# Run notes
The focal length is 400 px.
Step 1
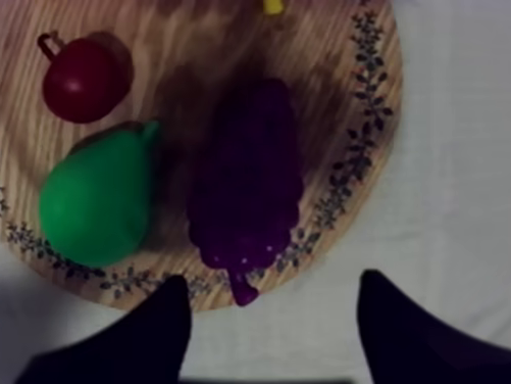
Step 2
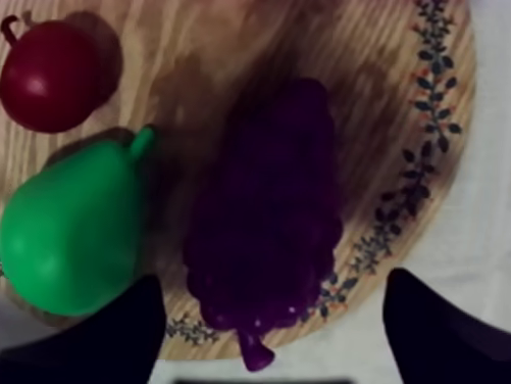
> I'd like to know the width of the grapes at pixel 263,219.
~5.7 cm
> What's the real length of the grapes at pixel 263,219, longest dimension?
~10.2 cm
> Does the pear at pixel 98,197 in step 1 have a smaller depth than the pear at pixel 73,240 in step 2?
no
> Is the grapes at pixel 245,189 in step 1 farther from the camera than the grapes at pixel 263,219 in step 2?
yes
